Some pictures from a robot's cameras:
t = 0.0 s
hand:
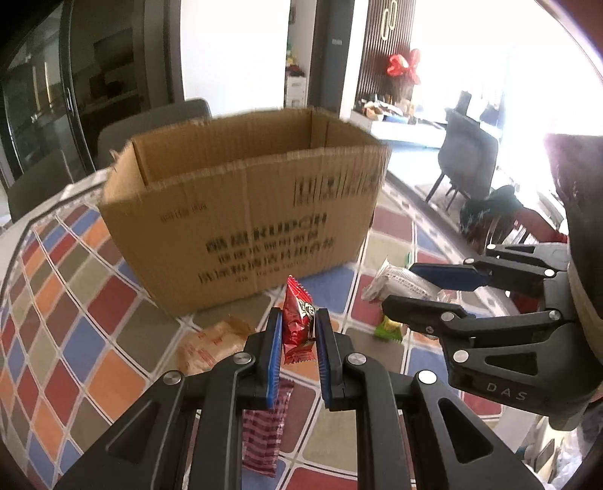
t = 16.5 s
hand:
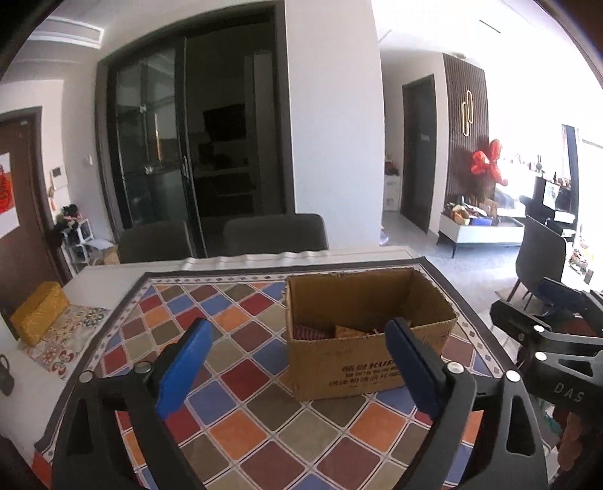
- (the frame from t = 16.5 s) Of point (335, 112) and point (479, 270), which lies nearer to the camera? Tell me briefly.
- Point (335, 112) sits closer.
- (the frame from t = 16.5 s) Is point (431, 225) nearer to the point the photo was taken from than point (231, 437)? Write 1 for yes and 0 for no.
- 0
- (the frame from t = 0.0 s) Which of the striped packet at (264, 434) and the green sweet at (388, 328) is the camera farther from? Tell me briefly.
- It would be the green sweet.
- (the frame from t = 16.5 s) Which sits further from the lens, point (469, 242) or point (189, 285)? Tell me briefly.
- It would be point (469, 242).
